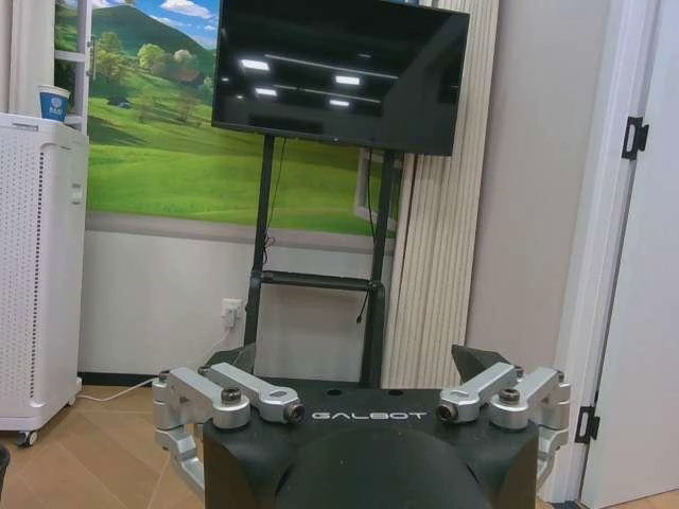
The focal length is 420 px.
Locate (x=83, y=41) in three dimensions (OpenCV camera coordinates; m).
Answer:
(-0.995, -0.864, 1.635)

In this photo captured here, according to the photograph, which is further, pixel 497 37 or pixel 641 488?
pixel 497 37

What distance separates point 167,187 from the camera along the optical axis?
1752 mm

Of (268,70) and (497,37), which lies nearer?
(268,70)

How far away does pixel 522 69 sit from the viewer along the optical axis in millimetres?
1650

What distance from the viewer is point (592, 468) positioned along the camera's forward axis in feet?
4.32

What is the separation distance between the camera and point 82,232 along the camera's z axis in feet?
4.97

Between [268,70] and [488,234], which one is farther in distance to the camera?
[488,234]

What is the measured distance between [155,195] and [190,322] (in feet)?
1.88

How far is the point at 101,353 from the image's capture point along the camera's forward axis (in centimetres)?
179.8

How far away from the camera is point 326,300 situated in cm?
192.0

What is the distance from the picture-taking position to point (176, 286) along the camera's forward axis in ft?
5.94

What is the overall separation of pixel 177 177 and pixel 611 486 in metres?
1.94

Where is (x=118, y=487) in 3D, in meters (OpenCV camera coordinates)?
(-0.624, 0.664, 1.194)

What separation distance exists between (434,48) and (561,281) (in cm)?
98.9

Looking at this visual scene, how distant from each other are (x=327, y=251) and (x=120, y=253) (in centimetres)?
88.7

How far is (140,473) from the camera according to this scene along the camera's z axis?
4.144ft

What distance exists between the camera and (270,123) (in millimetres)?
1555

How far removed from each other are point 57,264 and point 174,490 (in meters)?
0.81

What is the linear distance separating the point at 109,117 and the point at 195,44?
46.4 centimetres

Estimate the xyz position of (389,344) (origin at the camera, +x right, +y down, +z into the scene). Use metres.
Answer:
(0.250, 0.380, 1.845)
